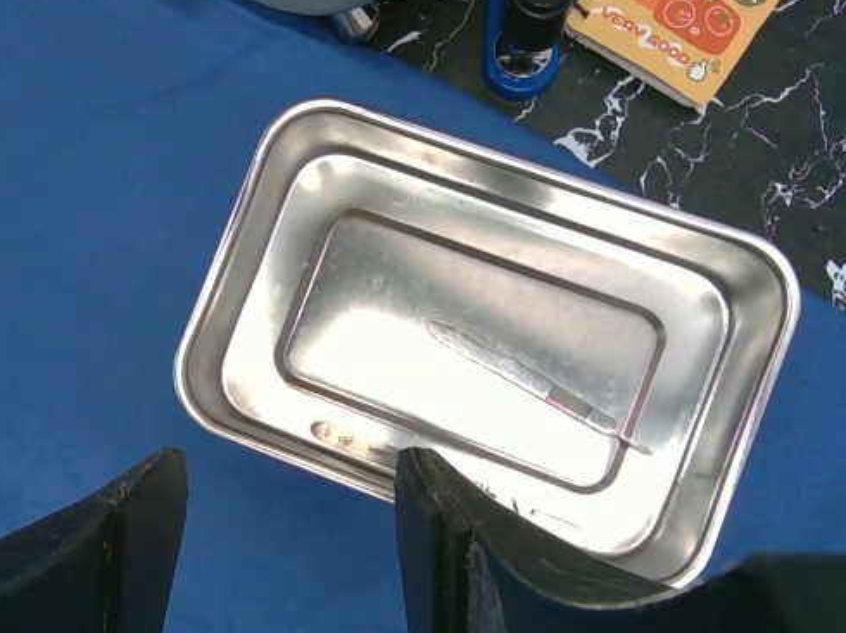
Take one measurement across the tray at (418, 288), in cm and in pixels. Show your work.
Actual size: about 23.7 cm
Edges: (217, 253), (754, 427)
Size in pixels = sqrt((754 - 217)^2 + (427 - 253)^2) = 564 px
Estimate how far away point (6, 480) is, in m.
0.353
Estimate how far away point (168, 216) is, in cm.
35.3
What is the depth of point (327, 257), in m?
0.343
